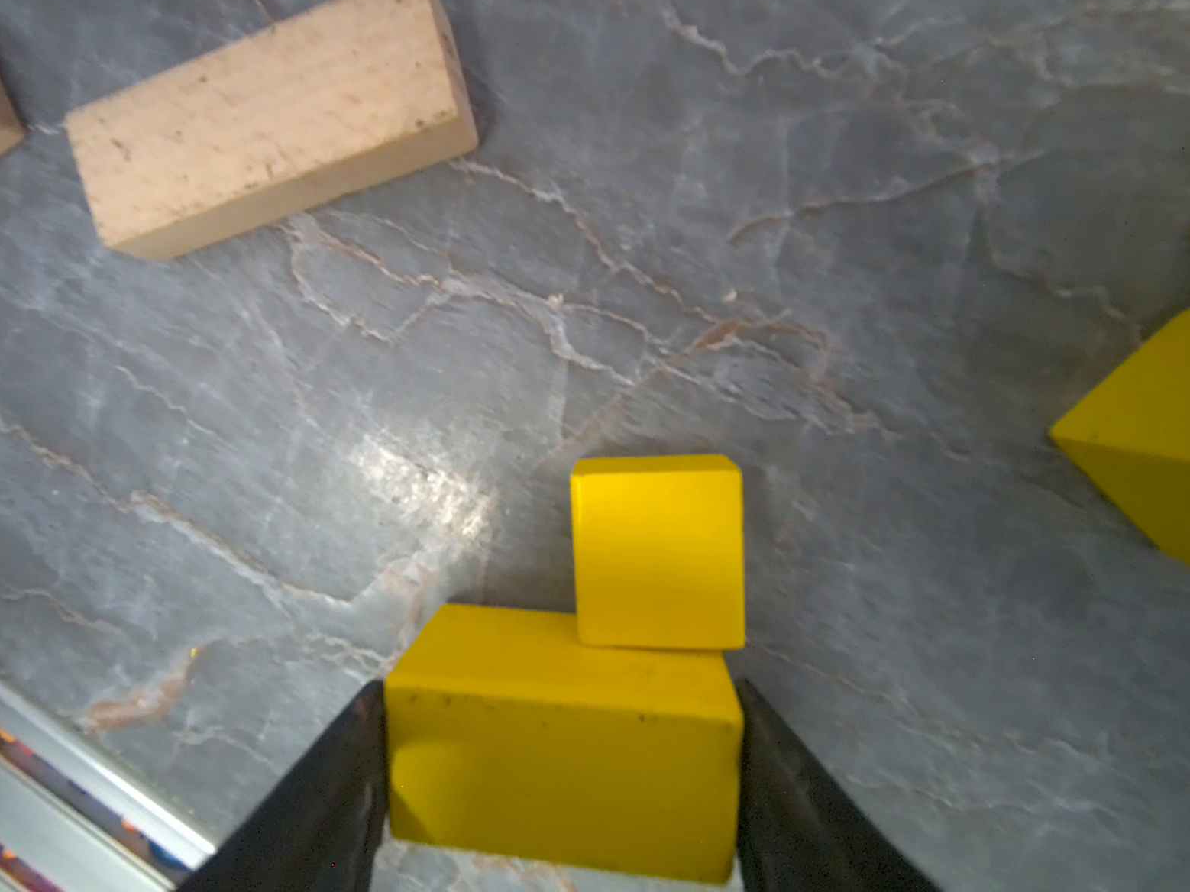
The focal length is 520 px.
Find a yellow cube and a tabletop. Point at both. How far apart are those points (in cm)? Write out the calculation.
Yellow cube: at (656, 550), depth: about 9.0 cm
Tabletop: at (528, 331), depth: about 10.4 cm
Offset across the image: about 4.4 cm
Depth offset = 10.4 - 9.0 = 1.4 cm
Total distance = sqrt(offset across the image^2 + depth offset^2) = sqrt(4.4^2 + 1.4^2) = 4.6 cm
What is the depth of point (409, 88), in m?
0.09
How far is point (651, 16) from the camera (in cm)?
9.5
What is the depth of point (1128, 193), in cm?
8.8
